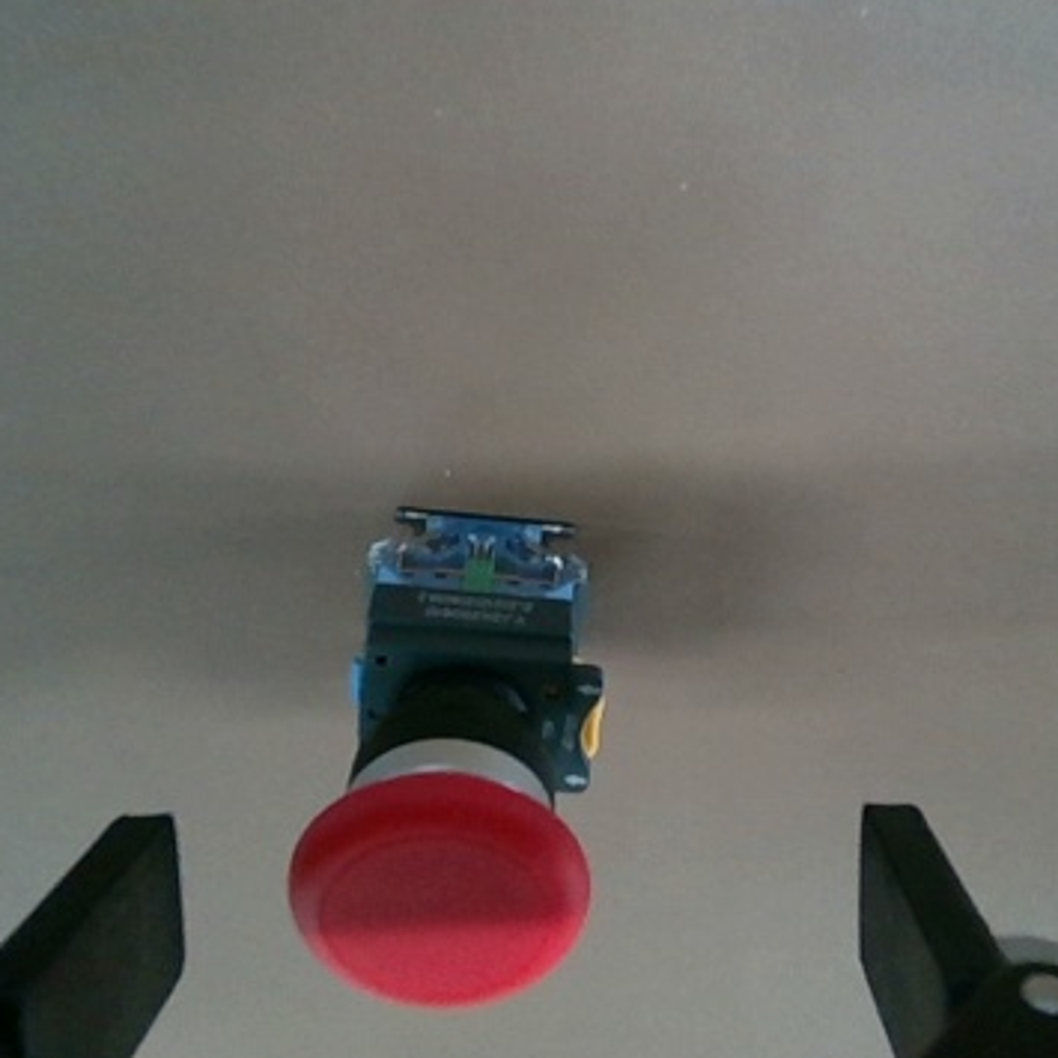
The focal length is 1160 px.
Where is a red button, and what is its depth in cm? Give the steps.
Location: (442, 892)
Edges: (290, 889), (588, 889)
Apparent size = 588 − 290 = 298 px
Physical size ≈ 3.8 cm
Depth = focal length × physical size / apparent size = 1160 × 3.8 / 298 = 14.8 cm
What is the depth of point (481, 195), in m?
0.18
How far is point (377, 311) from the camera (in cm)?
19.2
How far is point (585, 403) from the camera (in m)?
0.20
